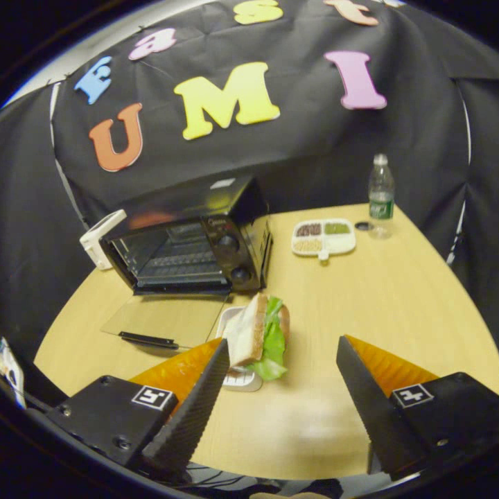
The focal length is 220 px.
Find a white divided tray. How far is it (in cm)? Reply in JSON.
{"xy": [314, 243], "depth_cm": 52.8}
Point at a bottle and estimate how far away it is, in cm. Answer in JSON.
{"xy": [379, 177], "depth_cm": 44.0}
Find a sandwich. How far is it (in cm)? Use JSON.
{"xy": [256, 328], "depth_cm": 24.2}
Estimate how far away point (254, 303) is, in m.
0.275
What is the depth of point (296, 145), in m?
0.670
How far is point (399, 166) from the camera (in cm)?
66.6
